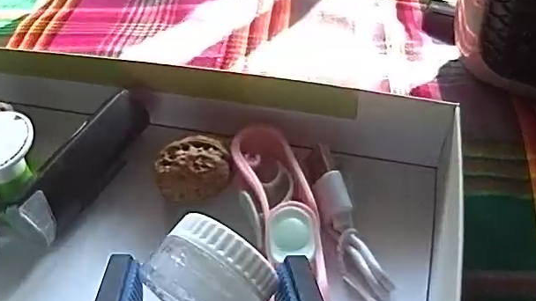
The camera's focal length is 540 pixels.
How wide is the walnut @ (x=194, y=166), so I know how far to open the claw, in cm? 2.8 centimeters
